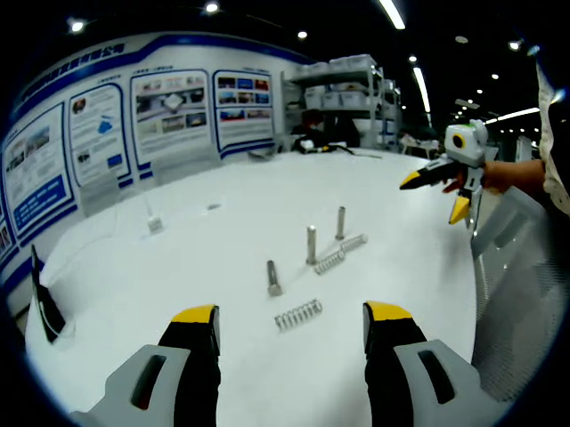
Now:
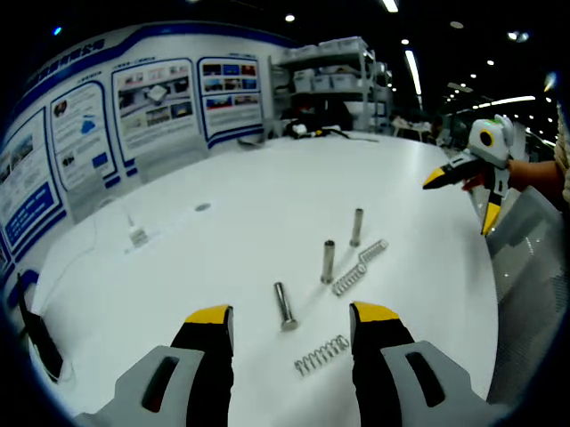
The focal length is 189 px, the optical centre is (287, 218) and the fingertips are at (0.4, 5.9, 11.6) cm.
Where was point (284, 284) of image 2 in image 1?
[274, 262]
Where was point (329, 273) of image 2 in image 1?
[313, 256]
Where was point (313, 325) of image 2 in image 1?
[294, 292]
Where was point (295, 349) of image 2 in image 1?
[277, 308]
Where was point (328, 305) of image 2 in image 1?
[309, 280]
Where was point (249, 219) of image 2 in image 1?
[252, 217]
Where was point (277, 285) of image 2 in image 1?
[269, 262]
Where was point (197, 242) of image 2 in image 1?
[206, 232]
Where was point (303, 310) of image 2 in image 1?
[288, 283]
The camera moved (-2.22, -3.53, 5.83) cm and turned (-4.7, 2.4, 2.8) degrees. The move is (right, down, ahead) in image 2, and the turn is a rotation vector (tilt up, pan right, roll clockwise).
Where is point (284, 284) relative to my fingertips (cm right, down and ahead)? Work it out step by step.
In image 1: (274, 262)
Lens distortion: small
Without the rotation = (274, 262) rotated by (4.7, -2.4, -2.8) degrees = (268, 247)
Parallax in y = 247 - 284 = -37 px
Pixels from centre = 247 - 218 = 29 px
Depth = (focal length * move down - pixels from centre * move ahead) / parallax = (189 * (-3.53) - 29 * 5.83) / (-37) = (-667.17 - 169.07) / (-37) = -836.24 / (-37) = 22.6 cm
Right of the camera: about -0.4 cm
Down from the camera: about 8.3 cm
From the fingertips = (right, down, depth) - fingertips = (-0.4, 8.3, 22.6) - (0.4, 5.9, 11.6) = (-0.8, 2.4, 11.0) cm
Between the fingers? no
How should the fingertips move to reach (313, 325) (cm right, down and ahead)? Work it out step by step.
In image 1: (294, 292)
Lens distortion: too large to triangulate
Depth: about 16.8 cm
Right of the camera: about 2.6 cm
Down from the camera: about 10.8 cm
From the fingertips = (right, down, depth) - fingertips = (2.6, 10.8, 16.8) - (0.4, 5.9, 11.6) = (2.2, 4.9, 5.2) cm
Between the fingers? no
